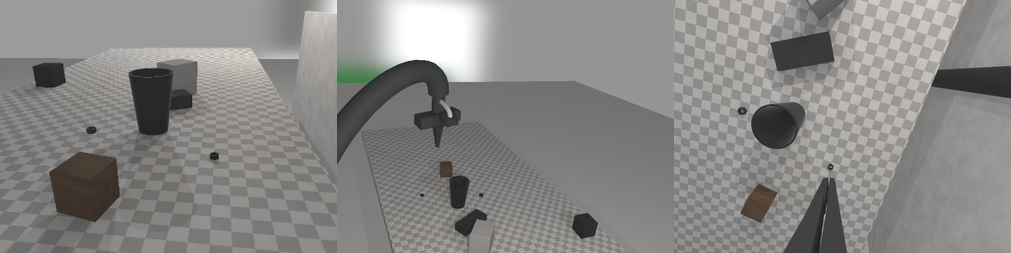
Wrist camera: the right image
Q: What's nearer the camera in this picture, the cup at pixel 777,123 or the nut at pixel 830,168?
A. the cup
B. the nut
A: A
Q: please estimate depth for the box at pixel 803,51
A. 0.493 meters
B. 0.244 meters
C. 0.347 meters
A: C
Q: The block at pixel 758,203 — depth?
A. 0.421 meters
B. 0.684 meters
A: A
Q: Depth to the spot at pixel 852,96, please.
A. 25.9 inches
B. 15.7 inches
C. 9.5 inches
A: B
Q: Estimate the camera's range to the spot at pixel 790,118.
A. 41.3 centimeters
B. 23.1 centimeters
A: A
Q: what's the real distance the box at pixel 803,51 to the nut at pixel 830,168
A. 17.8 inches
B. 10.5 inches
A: B
